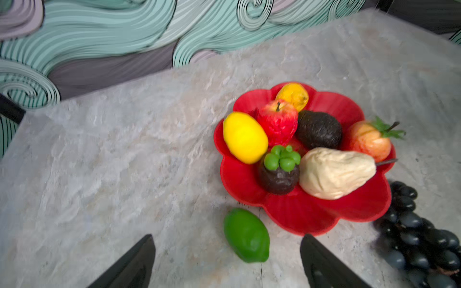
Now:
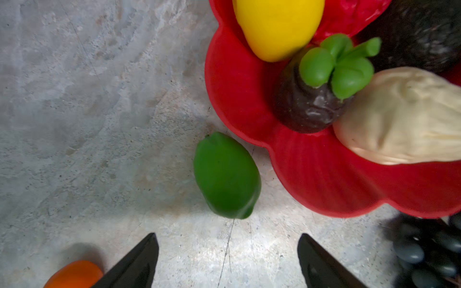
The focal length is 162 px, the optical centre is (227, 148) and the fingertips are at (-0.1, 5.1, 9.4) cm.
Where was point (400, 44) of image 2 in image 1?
[311, 138]
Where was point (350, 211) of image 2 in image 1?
[321, 229]
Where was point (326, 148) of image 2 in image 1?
[300, 199]
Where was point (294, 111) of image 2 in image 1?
[271, 183]
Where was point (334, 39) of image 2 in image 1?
[275, 148]
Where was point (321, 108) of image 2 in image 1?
[282, 178]
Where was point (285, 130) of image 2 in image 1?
[274, 196]
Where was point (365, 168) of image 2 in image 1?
[325, 204]
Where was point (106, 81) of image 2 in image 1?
[164, 198]
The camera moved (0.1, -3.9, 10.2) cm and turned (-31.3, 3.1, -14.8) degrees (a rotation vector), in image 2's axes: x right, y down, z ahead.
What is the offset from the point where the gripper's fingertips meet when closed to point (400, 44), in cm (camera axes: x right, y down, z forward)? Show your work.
In image 1: (311, 138)
Lens distortion: small
Without the rotation = (311, 138) rotated by (31.3, -3.1, 14.8) degrees = (325, 65)
Parallax in x = 325 - 400 = -75 px
Pixels from centre = 325 - 227 = 98 px
Depth = (focal length * move right - pixels from centre * move ahead) / parallax = (162 * 0.1 - 98 * 10.2) / (-75) = (16.2 - 999.6) / (-75) = -983.4 / (-75) = 13.1 cm
Right of the camera ~ 14.1 cm
Down from the camera ~ -7.9 cm
Offset = (right, down, depth) - fingertips = (14.1, -7.9, 13.1) - (-0.1, 5.1, 9.4) = (14.2, -13.0, 3.7) cm
If I closed now, would that point be between the fingertips? no
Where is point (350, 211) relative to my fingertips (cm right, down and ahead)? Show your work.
In image 1: (321, 229)
Lens distortion: small
Without the rotation = (321, 229) rotated by (31.3, -3.1, 14.8) degrees = (289, 151)
Parallax in x = 289 - 350 = -61 px
Pixels from centre = 289 - 227 = 62 px
Depth = (focal length * move right - pixels from centre * move ahead) / parallax = (162 * 0.1 - 62 * 10.2) / (-61) = (16.2 - 632.4) / (-61) = -616.2 / (-61) = 10.1 cm
Right of the camera ~ 7.7 cm
Down from the camera ~ 3.7 cm
Offset = (right, down, depth) - fingertips = (7.7, 3.7, 10.1) - (-0.1, 5.1, 9.4) = (7.8, -1.4, 0.7) cm
If I closed now, would that point be between the fingertips? no
